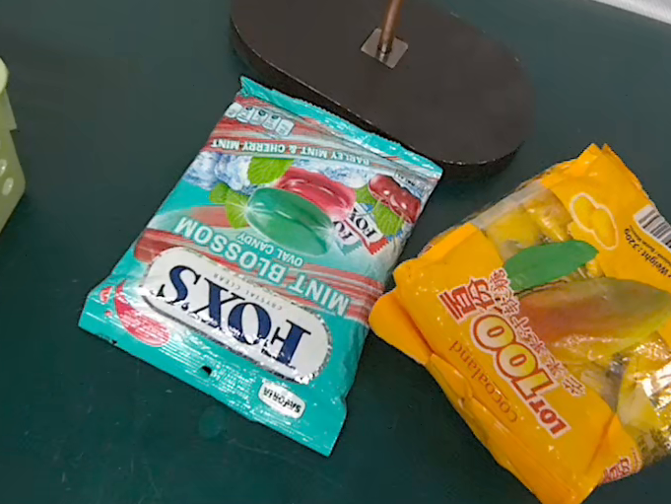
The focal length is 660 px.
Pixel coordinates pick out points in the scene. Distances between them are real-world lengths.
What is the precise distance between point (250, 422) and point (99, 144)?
0.592 ft

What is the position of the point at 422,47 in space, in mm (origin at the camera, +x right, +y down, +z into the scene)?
(63, -134, 457)

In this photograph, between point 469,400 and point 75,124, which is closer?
point 469,400

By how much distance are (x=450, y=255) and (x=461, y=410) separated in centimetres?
7.4

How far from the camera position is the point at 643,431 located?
12.96 inches

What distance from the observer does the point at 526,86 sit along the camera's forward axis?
0.46 meters

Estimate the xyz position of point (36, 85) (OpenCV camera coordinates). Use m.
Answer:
(-0.180, -0.096, 0.411)

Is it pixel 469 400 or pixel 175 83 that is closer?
pixel 469 400

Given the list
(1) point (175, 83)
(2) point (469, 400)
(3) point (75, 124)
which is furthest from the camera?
(1) point (175, 83)

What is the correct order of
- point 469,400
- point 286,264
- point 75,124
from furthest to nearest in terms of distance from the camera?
point 75,124, point 286,264, point 469,400

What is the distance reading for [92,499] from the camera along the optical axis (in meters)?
0.31

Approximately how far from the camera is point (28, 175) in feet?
1.25

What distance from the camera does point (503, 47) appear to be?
474 mm

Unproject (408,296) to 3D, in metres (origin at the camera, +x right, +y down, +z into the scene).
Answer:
(0.038, 0.020, 0.335)

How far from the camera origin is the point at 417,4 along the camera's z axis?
1.561ft

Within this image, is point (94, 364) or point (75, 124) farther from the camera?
point (75, 124)

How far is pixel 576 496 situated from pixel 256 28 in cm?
32.1

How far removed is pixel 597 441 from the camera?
311 mm

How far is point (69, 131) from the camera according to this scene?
0.40 m

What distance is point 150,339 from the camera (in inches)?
13.33

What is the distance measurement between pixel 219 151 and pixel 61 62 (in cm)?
12.2

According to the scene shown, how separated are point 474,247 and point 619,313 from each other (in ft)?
0.28

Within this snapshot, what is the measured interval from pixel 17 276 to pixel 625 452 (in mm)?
317
